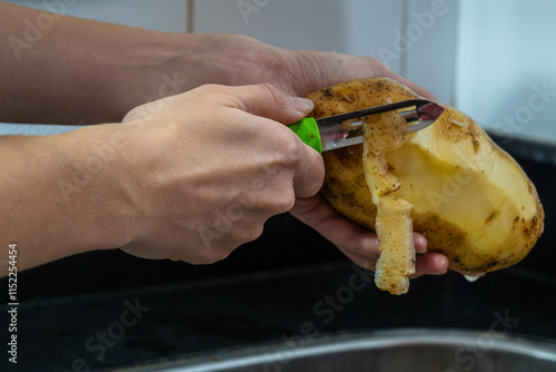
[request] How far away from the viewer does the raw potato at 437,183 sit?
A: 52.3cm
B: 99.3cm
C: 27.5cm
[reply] A
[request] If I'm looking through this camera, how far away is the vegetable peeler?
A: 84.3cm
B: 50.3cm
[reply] B
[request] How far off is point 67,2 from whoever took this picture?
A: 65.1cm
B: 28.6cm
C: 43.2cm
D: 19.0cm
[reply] A
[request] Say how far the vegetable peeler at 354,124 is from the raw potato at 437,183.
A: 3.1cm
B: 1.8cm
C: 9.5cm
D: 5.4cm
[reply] D
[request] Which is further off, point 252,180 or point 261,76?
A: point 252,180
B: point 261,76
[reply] B
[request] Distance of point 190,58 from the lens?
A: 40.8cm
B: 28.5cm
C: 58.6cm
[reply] C
